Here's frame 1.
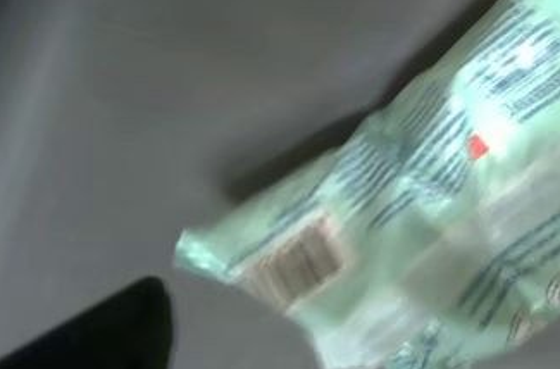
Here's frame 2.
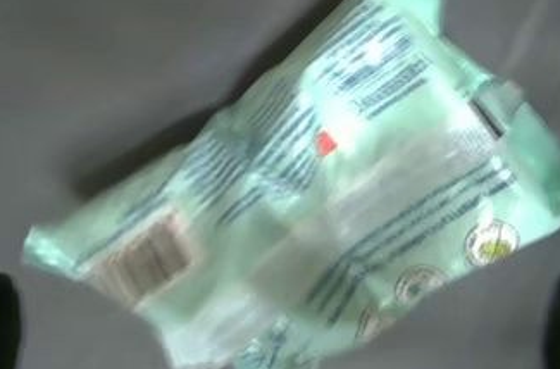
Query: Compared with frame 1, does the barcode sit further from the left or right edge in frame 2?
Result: Right.
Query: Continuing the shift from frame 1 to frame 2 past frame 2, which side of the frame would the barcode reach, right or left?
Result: Left.
